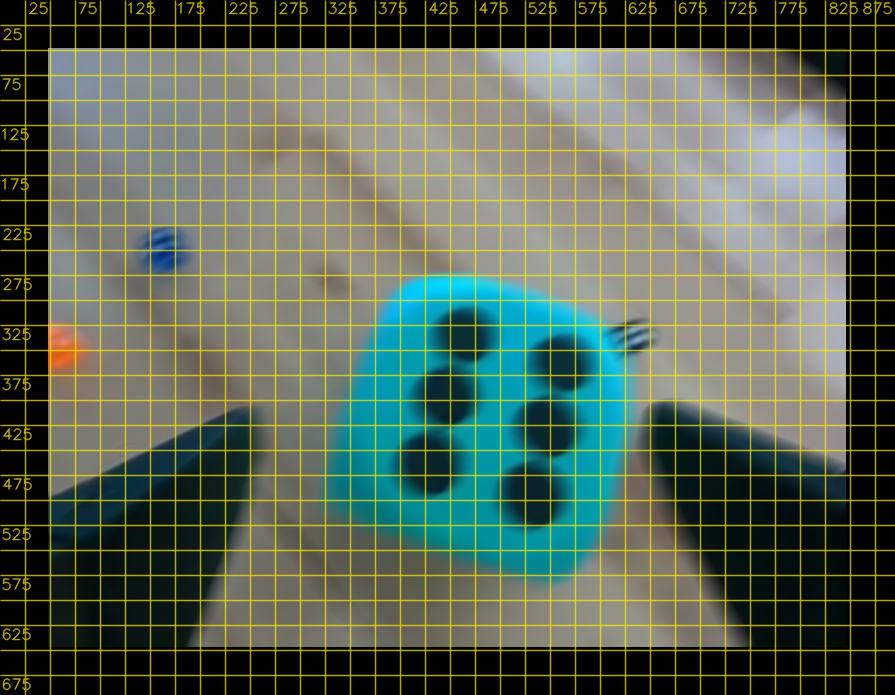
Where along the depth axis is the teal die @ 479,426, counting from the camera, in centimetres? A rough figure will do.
15
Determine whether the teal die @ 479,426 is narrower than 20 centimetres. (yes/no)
Yes
